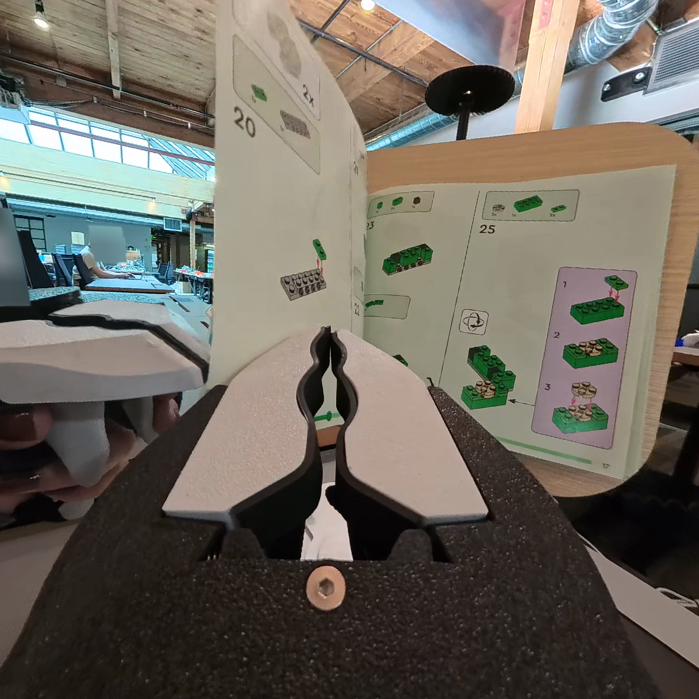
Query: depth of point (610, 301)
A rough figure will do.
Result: Approximately 8 in.
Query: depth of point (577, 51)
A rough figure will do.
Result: Approximately 99 in.
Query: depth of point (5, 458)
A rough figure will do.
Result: Approximately 4 in.
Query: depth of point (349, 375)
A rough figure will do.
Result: Approximately 4 in.
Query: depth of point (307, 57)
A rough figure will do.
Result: Approximately 6 in.
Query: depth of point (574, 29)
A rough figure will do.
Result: Approximately 101 in.
